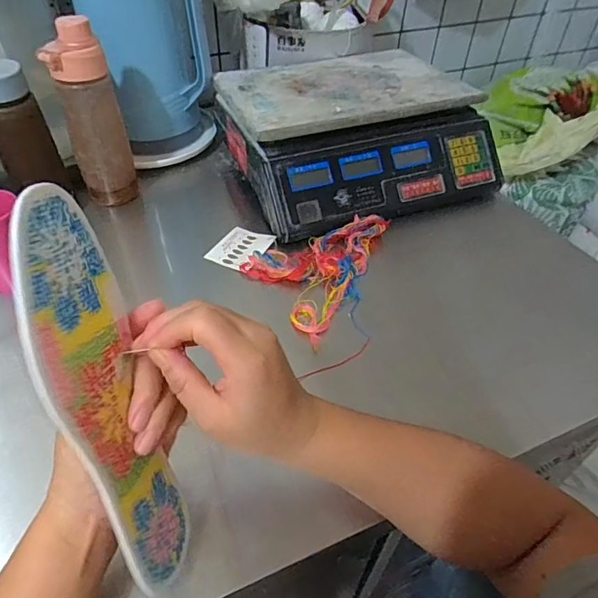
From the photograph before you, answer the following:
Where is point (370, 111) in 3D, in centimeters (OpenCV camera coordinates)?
(9.3, -24.6, 59.4)

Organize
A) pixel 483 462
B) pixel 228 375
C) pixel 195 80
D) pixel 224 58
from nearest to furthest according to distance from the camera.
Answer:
1. pixel 228 375
2. pixel 483 462
3. pixel 195 80
4. pixel 224 58

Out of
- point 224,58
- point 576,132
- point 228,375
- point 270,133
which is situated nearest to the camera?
point 228,375

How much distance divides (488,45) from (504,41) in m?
0.040

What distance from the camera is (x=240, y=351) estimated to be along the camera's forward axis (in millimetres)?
250

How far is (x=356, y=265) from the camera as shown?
55.1 centimetres

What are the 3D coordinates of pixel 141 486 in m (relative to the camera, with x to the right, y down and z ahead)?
(-0.096, 0.114, 0.279)

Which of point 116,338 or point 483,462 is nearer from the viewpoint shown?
point 116,338

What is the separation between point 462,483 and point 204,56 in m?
0.627

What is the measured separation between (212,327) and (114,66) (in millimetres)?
543

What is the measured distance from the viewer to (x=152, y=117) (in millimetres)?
669

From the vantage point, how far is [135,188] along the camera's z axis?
2.074ft

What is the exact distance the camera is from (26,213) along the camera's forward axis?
0.211m

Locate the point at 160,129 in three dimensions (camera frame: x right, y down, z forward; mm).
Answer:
(-211, -257, 680)

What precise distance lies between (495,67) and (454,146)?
594 mm

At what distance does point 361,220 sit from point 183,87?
1.131ft

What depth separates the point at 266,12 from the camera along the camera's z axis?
2.247 feet

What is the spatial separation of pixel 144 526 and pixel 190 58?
0.614 m

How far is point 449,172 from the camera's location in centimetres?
62.9

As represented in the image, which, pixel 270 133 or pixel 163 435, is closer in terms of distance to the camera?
pixel 163 435

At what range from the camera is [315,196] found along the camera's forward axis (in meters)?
0.571

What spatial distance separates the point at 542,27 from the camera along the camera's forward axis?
101.8cm

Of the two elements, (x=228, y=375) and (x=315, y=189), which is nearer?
(x=228, y=375)
